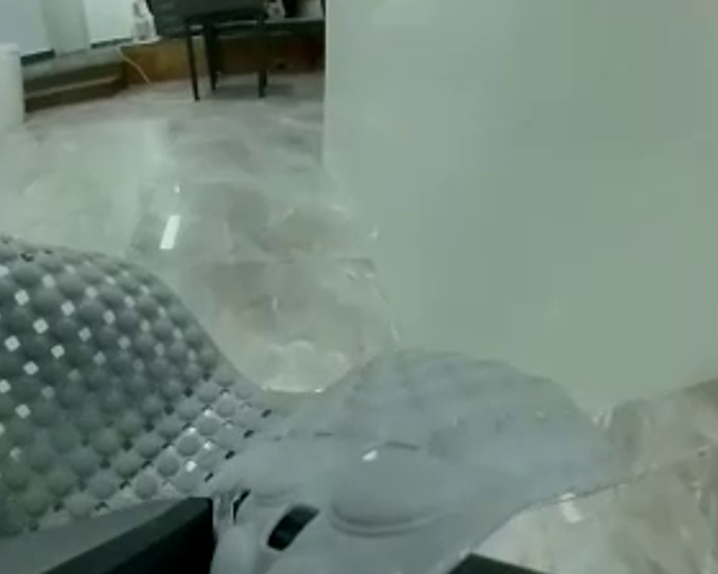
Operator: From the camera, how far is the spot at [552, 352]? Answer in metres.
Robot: about 0.335 metres
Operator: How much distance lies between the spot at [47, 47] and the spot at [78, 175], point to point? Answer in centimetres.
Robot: about 330.0 centimetres
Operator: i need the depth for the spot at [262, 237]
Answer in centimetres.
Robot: about 64.1 centimetres
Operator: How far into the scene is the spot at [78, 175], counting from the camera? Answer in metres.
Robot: about 0.850 metres
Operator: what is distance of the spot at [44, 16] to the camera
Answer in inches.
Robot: about 95.5 inches
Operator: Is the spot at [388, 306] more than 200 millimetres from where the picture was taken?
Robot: yes
